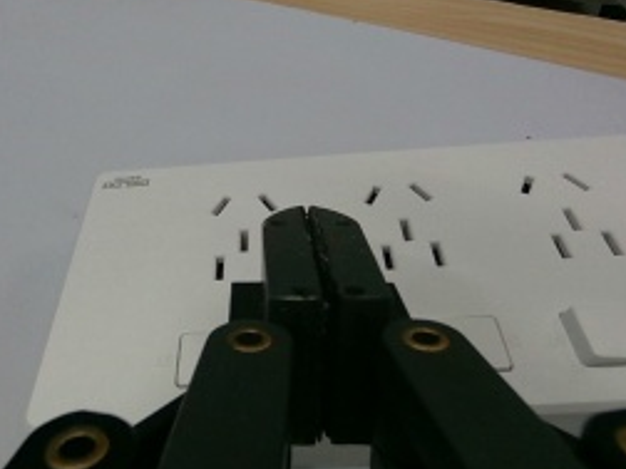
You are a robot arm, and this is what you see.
Where along the depth axis is the spot at pixel 416,338, counting from the camera?
a) 0.074 m
b) 0.030 m
c) 0.047 m
d) 0.118 m
a
Is the camera closer to the spot at pixel 448,85 than to the spot at pixel 582,420?
a) Yes
b) No
b
Tell me how much more distant the spot at pixel 70,187 is than the spot at pixel 284,261.
a) 0.182 m
b) 0.111 m
b
Given 0.04 m, is the spot at pixel 368,279 nearer the camera than that?
a) Yes
b) No
b
